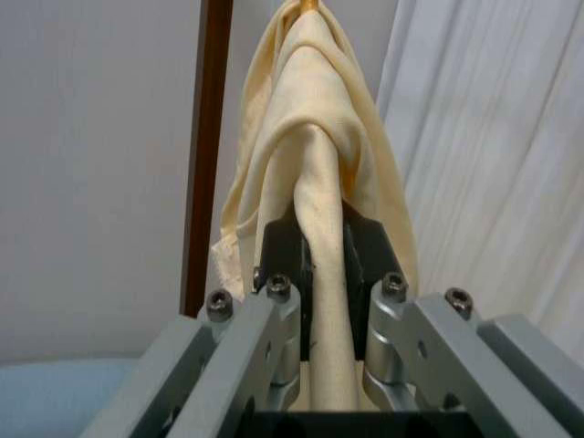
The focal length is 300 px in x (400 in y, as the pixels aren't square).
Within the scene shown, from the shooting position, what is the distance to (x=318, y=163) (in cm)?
12.3

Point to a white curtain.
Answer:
(494, 138)

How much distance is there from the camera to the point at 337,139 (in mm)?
127

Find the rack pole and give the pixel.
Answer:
(205,138)
